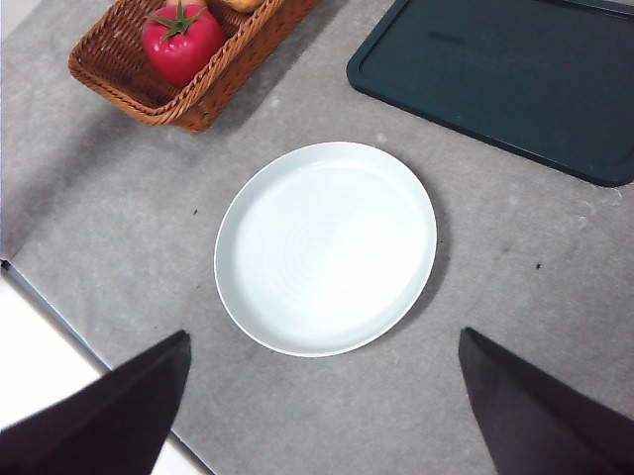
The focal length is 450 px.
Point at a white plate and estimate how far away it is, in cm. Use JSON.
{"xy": [326, 248], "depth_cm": 37.1}
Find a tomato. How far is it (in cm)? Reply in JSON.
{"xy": [180, 41], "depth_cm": 44.7}
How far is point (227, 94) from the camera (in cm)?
46.6
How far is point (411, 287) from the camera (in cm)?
33.3
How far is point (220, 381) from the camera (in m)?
0.36
